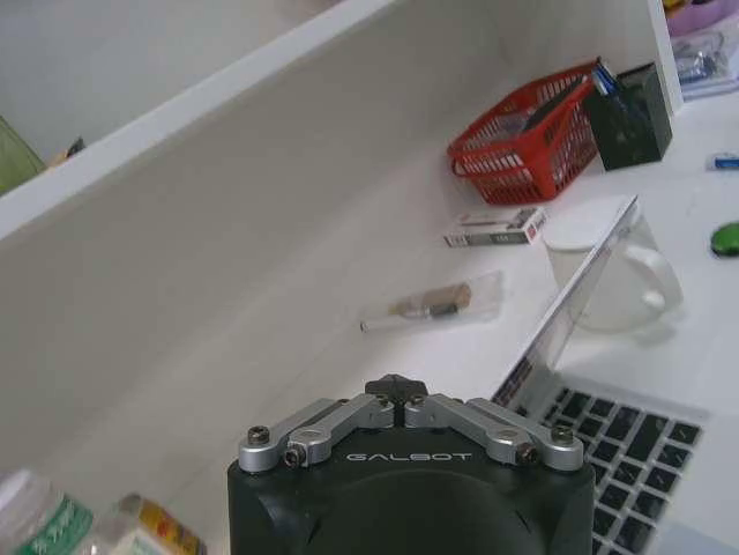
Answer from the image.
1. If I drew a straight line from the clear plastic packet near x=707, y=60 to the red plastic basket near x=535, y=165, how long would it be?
Approx. 36.7 centimetres.
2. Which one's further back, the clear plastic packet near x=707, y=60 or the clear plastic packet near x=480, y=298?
The clear plastic packet near x=707, y=60.
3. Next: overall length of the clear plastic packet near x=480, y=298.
Approx. 19.4 centimetres.
